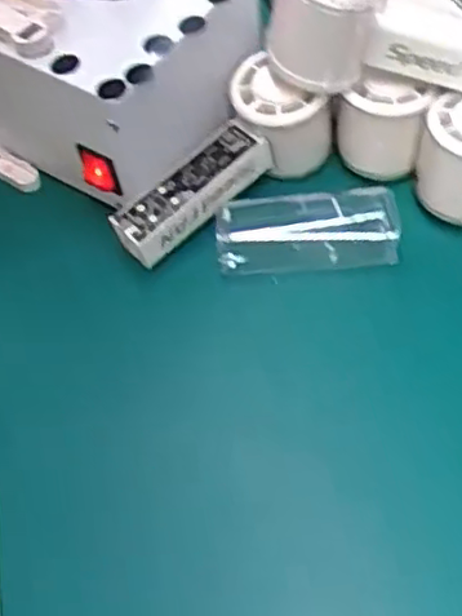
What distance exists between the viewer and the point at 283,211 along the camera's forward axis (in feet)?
1.56

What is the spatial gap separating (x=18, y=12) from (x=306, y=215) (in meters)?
0.20

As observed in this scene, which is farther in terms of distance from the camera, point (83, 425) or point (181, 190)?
point (83, 425)

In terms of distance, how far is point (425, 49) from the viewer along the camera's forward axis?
0.43m

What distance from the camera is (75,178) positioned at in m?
0.50

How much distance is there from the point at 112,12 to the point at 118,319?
0.18 meters

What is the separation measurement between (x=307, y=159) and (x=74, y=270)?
16.4cm

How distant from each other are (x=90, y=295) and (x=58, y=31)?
16.3 cm

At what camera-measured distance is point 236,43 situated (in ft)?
1.50

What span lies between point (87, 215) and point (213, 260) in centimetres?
9.3

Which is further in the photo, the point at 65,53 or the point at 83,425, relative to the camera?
the point at 83,425

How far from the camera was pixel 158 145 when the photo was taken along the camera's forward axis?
45.4 cm

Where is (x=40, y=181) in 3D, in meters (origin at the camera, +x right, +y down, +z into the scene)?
(-0.123, -0.083, 0.531)

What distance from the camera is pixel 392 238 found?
439 millimetres

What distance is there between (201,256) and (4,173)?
0.522 ft

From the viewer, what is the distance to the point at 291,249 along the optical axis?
18.05 inches

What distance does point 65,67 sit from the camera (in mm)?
440

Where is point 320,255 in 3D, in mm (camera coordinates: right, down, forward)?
(51, -31, 458)

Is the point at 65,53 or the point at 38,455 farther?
the point at 38,455

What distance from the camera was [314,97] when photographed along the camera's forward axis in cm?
45.1

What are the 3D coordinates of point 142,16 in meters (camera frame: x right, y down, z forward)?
(-0.049, -0.162, 0.446)
